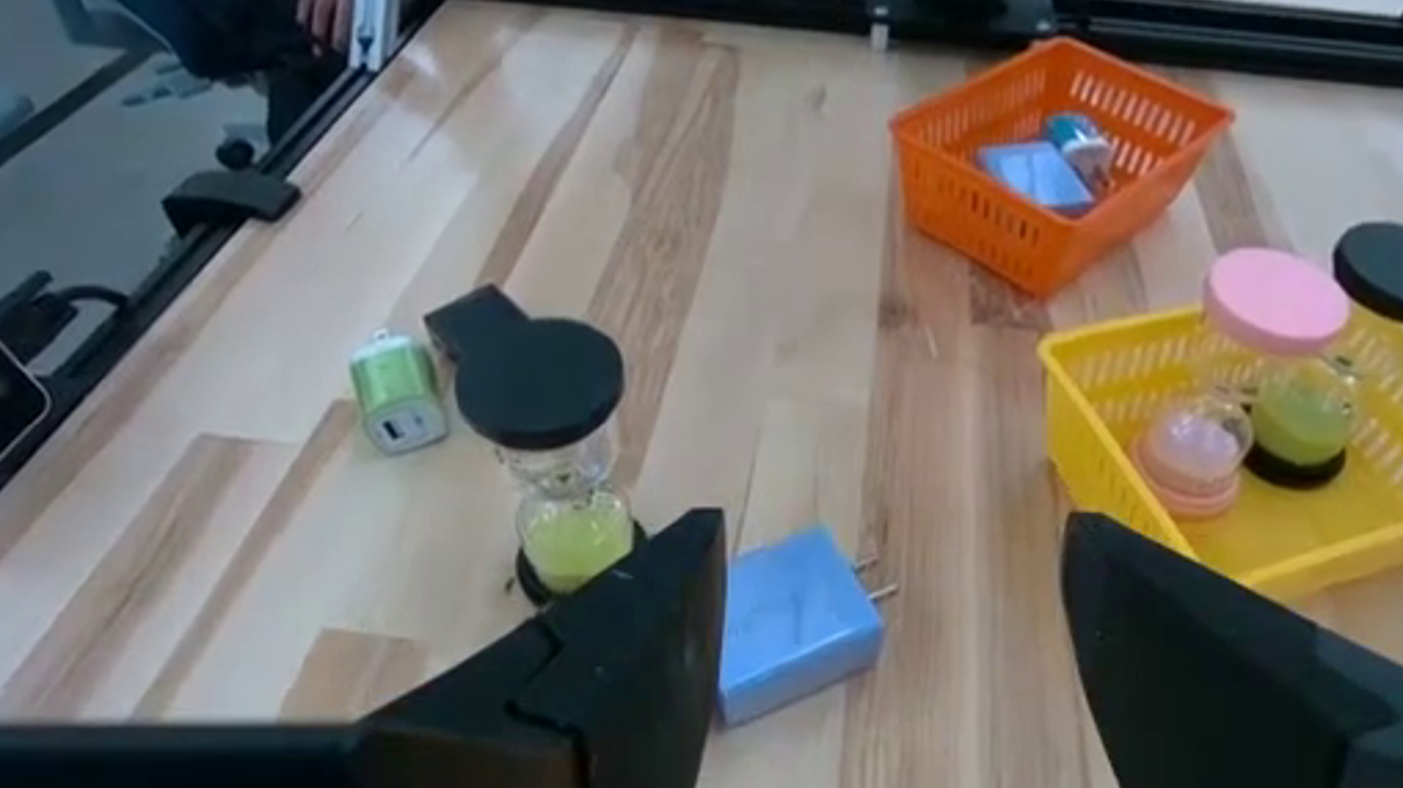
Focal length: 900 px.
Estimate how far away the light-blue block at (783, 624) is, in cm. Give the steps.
Actual size ≈ 4.8 cm
Edges: (751, 552), (812, 690)
Size in pixels = √((812 − 751)² + (690 − 552)²) = 151 px
Depth = focal length × actual size ÷ size in pixels = 900 × 4.8 ÷ 151 = 28.6 cm
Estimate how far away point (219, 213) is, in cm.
44.1
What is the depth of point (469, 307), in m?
0.39
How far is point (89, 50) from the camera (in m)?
2.10
